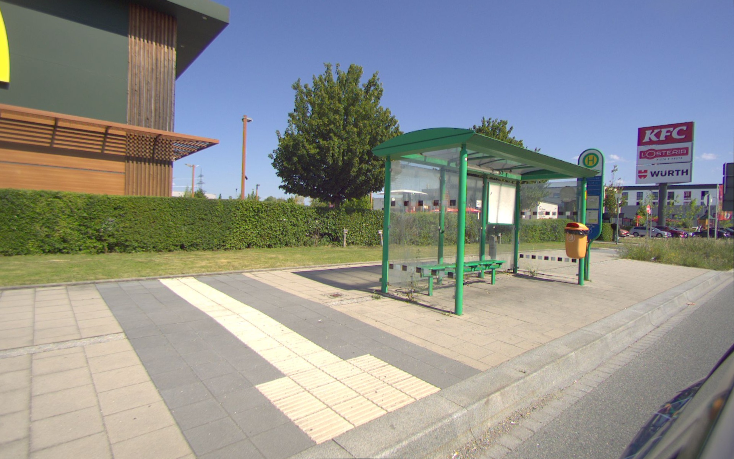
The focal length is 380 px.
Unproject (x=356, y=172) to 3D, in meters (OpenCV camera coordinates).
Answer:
(-0.20, -1.71, 12.76)

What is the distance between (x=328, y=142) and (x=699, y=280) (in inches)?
415

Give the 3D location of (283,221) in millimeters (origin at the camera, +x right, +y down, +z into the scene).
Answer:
(-2545, -125, 12205)

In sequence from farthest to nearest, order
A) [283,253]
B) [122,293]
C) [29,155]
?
[29,155] > [283,253] > [122,293]

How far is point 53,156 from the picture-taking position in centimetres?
1319

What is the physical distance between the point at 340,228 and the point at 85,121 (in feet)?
30.7

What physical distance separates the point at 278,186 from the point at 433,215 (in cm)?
691

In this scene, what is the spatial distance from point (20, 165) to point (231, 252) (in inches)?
340

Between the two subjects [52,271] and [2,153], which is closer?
[52,271]

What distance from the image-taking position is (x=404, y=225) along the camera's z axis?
15.8m

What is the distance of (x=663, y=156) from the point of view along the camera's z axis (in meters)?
70.3

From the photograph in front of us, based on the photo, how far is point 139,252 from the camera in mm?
9523

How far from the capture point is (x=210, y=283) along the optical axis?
6487mm

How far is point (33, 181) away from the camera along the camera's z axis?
507 inches

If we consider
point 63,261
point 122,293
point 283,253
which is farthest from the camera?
point 283,253

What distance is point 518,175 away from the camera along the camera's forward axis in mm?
9019

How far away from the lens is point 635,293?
731cm

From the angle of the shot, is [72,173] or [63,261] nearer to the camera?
[63,261]

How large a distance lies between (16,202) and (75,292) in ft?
14.7

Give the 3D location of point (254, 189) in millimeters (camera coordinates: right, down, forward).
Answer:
(-17691, -5657, 62051)

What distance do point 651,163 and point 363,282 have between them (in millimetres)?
85109

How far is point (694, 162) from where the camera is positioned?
6715cm
